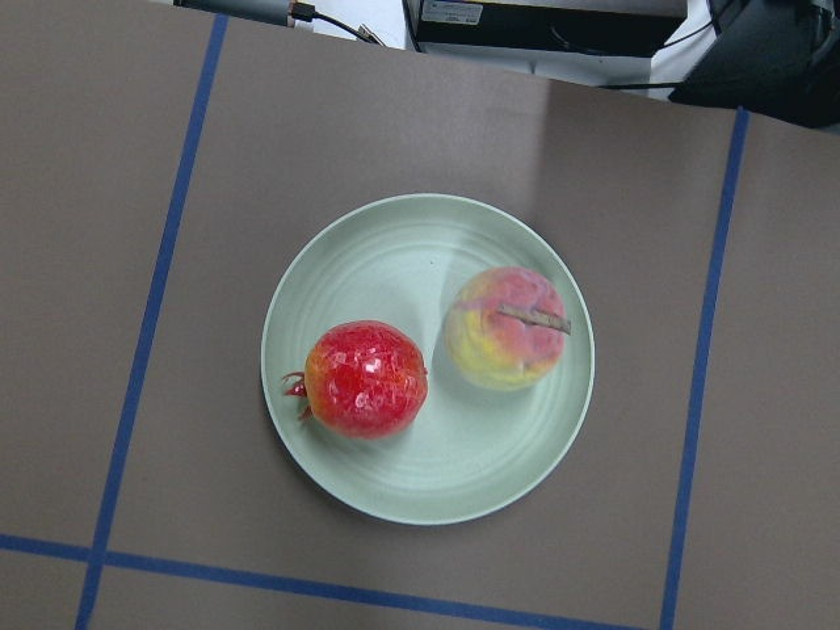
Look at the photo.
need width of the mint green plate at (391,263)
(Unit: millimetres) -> roughly 227 millimetres
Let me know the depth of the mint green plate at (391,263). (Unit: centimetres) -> 43.4 centimetres or so.
